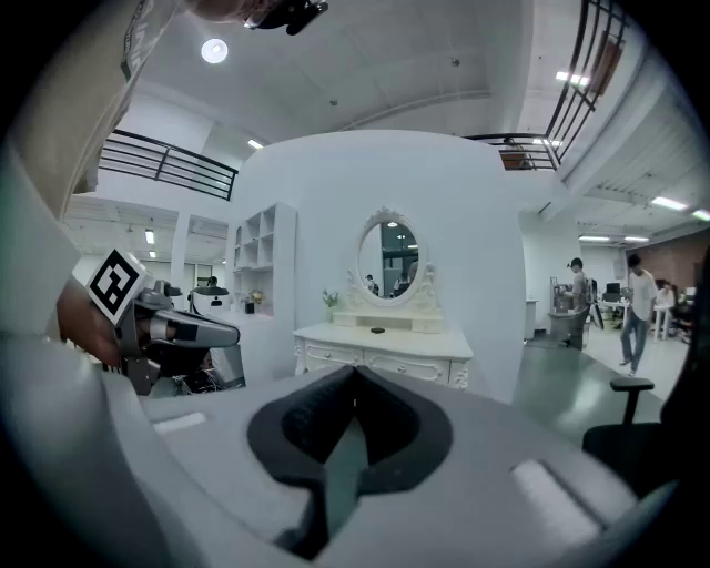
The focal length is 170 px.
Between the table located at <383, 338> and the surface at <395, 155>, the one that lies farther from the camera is the surface at <395, 155>.
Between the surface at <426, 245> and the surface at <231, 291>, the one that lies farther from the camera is the surface at <231, 291>.
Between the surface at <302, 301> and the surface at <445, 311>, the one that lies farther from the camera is the surface at <302, 301>.
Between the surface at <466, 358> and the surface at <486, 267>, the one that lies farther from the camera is the surface at <486, 267>.
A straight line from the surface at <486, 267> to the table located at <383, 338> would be 79 cm long.
